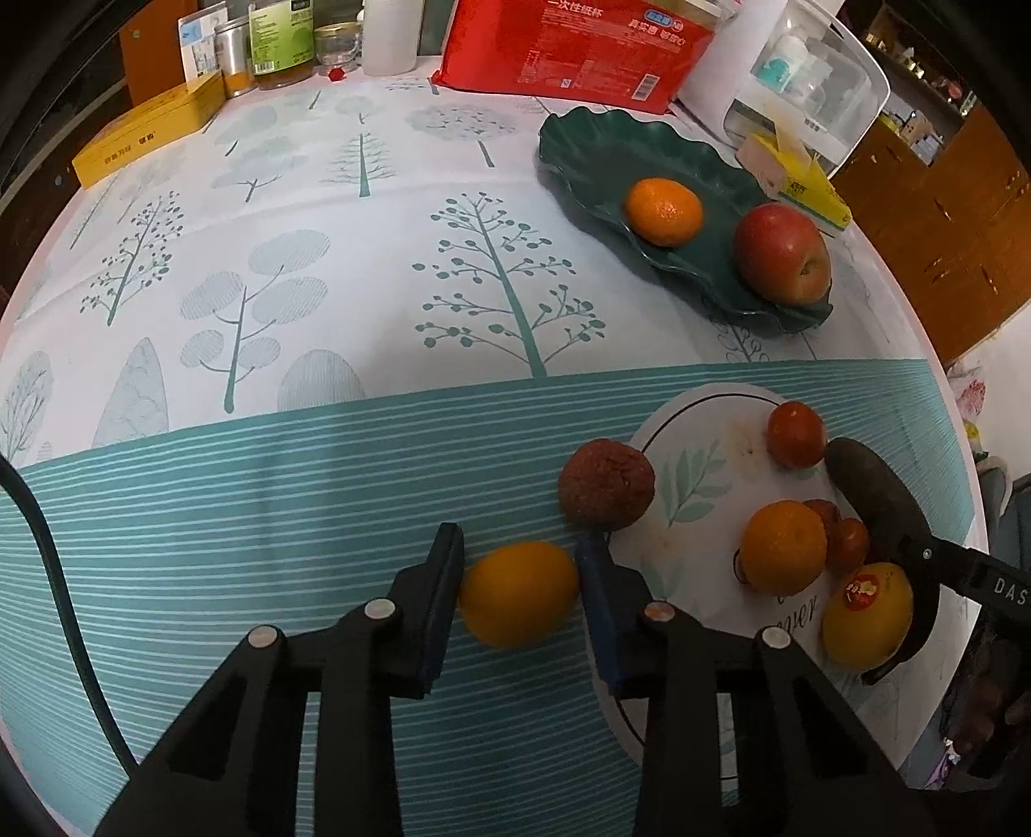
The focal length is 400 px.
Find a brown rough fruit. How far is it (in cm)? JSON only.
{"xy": [606, 494], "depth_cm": 12.1}
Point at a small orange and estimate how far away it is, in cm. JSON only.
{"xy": [519, 592], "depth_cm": 9.8}
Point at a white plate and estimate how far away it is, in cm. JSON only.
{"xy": [705, 412], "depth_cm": 17.2}
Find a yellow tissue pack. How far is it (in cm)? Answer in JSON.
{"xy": [799, 183], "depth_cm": 27.3}
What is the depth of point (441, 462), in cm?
13.9
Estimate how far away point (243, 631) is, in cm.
10.2
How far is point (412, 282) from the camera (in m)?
0.167
